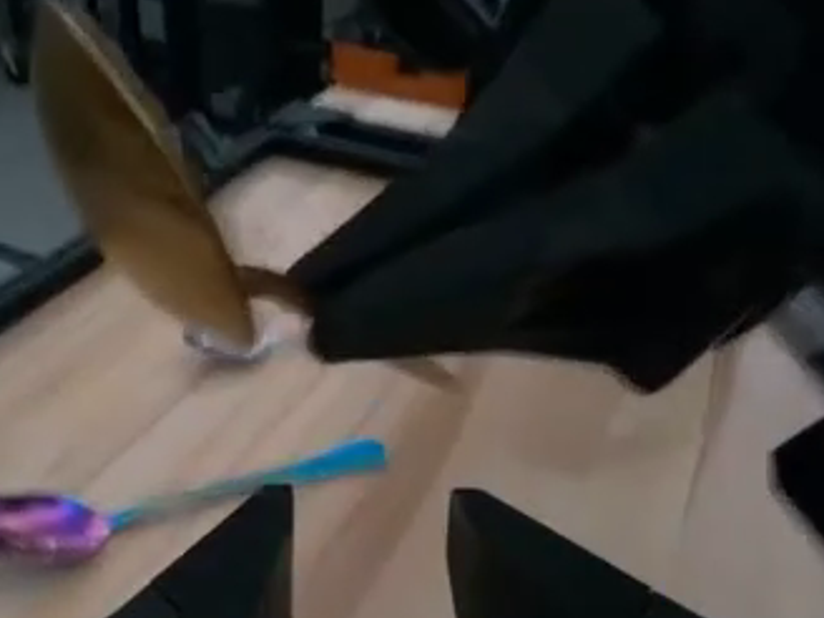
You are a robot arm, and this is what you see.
Input: Which way does the iridescent purple spoon at (43, 526) travel if it's shoved outward, away from the photo's middle, left or right?
Output: left
Input: Sweeping the teal handle at (357, 458) away from the iridescent purple spoon at (43, 526) means moving it which way in the image, left or right?
Output: right
